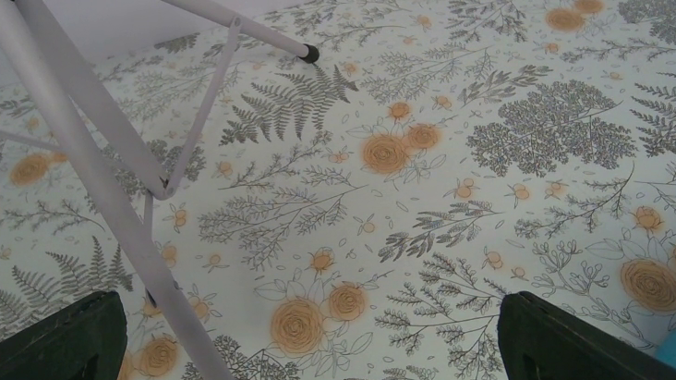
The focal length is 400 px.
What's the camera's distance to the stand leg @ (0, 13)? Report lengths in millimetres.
156 mm
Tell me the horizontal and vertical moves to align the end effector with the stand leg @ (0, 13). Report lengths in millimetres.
left: 124 mm, up: 61 mm
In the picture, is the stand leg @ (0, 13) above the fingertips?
yes
